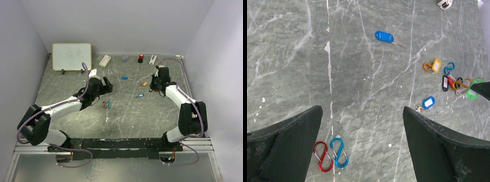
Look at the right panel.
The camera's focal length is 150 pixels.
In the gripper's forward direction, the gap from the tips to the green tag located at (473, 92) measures 130 millimetres.
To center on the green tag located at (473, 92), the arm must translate right.
